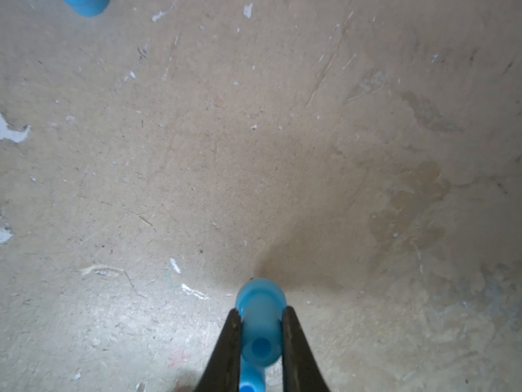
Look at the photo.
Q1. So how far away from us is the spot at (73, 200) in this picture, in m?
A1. 0.130 meters

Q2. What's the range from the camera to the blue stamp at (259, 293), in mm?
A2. 104 millimeters

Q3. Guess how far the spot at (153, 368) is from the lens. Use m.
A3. 0.132 meters

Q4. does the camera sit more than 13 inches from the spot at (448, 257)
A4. No

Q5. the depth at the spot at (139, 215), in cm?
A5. 13.2 centimeters

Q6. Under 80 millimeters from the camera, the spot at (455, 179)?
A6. No

